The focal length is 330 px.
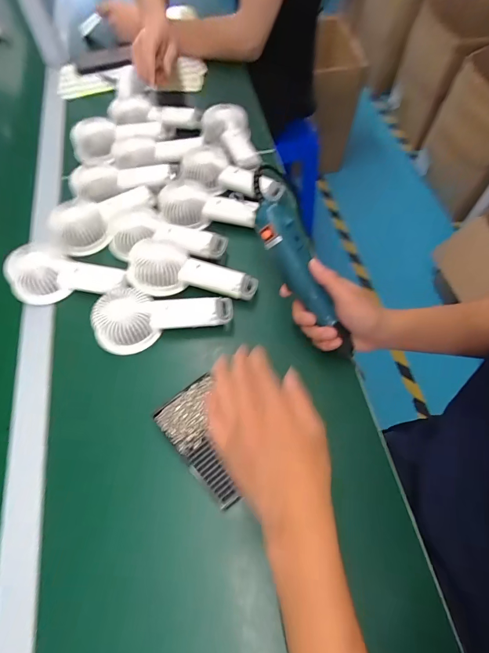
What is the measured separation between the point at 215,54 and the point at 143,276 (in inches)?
24.49

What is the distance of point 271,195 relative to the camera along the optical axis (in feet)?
1.878

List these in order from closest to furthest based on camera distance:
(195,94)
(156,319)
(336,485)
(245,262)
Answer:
(336,485), (156,319), (245,262), (195,94)

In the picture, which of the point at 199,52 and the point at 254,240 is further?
the point at 199,52

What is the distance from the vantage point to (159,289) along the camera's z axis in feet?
1.578

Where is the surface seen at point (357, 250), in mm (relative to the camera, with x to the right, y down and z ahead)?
(487, -301, 1511)

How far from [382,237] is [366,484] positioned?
4.553 feet

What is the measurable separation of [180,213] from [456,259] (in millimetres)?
1068

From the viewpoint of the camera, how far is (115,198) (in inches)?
21.77

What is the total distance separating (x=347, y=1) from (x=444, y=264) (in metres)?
1.411

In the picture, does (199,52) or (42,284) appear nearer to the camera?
(42,284)

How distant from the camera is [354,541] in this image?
1.111 feet

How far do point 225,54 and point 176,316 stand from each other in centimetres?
67.7

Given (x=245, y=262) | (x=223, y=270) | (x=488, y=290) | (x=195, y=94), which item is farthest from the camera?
(x=488, y=290)

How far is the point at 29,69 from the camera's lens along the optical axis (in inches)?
47.58

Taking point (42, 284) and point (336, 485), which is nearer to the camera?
point (336, 485)

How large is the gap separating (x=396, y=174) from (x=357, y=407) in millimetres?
1541

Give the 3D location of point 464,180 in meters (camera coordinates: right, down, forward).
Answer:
(0.893, -0.565, 1.472)

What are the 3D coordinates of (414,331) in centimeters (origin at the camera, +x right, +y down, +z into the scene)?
(20.9, 1.3, 41.4)

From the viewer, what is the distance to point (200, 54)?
825 mm

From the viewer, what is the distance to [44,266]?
469 mm

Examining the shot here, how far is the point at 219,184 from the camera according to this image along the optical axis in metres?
0.596

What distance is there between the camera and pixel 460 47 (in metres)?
1.392
